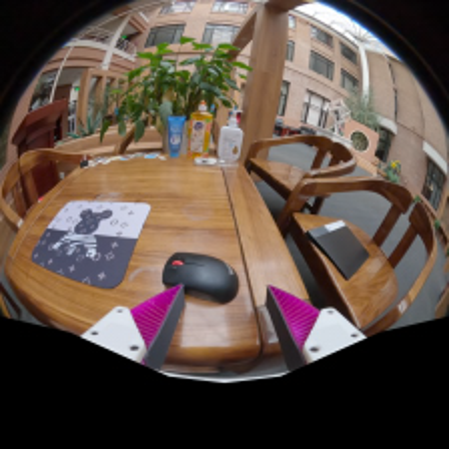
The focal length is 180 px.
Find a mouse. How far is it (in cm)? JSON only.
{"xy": [203, 277], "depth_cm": 19.7}
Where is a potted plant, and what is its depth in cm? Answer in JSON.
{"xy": [161, 87], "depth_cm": 75.1}
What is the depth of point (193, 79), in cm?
68.1
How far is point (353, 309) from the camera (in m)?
0.346
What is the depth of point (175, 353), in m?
0.139
